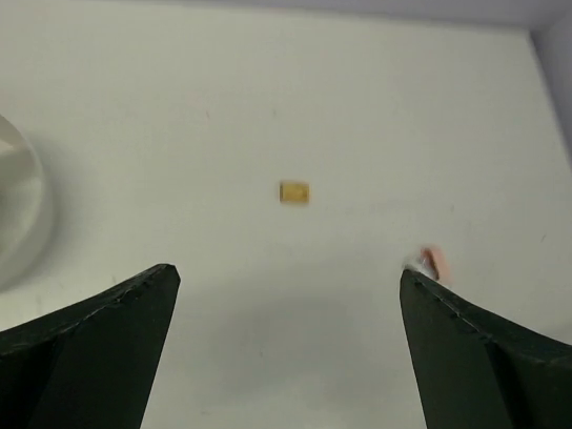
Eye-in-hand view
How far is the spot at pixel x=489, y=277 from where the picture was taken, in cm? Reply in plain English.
The camera sees the spot at pixel x=489, y=277 at a depth of 55.9 centimetres.
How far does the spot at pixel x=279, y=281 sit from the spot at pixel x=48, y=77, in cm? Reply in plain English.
The distance separating the spot at pixel x=48, y=77 and the spot at pixel x=279, y=281 is roughly 31.3 centimetres.
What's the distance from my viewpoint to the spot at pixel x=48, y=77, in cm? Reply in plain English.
From the lens, the spot at pixel x=48, y=77 is about 42.5 centimetres away.
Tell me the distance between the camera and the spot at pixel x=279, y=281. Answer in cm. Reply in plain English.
The estimated depth of the spot at pixel x=279, y=281 from the camera is 45.4 centimetres.
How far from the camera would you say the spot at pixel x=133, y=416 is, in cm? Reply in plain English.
The scene depth at the spot at pixel x=133, y=416 is 11.4 centimetres.
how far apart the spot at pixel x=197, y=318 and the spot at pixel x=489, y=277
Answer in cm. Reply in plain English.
The direct distance between the spot at pixel x=197, y=318 and the spot at pixel x=489, y=277 works out to 40.0 centimetres.
